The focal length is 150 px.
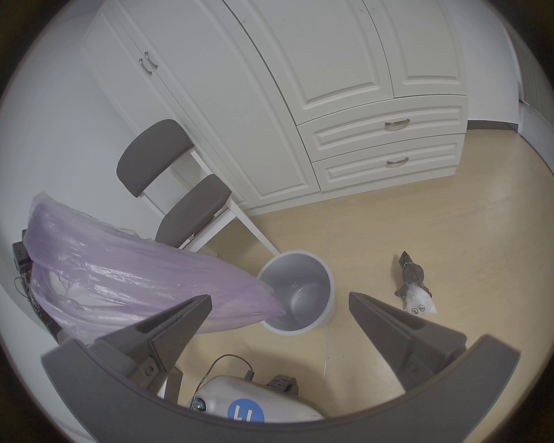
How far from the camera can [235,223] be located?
110.7 cm

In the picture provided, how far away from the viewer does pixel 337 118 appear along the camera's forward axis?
47.6 centimetres

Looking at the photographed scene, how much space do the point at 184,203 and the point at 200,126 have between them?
35.8 centimetres

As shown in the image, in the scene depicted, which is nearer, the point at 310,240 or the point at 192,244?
the point at 192,244

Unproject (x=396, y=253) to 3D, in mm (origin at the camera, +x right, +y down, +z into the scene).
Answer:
(465, 122, 484)

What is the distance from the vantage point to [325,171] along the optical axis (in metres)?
0.675

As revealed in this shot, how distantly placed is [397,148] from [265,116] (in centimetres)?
57.4

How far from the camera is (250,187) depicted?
0.826 metres

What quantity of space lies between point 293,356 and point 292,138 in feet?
2.771

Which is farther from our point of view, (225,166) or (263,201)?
(263,201)

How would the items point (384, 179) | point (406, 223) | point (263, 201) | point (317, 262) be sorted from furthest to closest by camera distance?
point (263, 201), point (384, 179), point (406, 223), point (317, 262)

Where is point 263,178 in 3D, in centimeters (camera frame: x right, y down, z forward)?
(-6.8, -22.8, 76.5)

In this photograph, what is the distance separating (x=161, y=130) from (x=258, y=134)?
1.449 ft

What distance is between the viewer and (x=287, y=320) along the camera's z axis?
45.8 cm

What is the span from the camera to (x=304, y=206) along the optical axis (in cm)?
88.7

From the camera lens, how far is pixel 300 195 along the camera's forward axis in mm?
826

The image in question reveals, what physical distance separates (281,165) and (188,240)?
51.4 cm

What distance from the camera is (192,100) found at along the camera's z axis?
1.539 feet

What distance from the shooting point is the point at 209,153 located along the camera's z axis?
675 millimetres

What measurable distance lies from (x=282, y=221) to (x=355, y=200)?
430mm

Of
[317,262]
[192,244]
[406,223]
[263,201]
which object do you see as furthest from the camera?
[263,201]

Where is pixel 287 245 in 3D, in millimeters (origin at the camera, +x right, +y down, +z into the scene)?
(54, 121, 761)
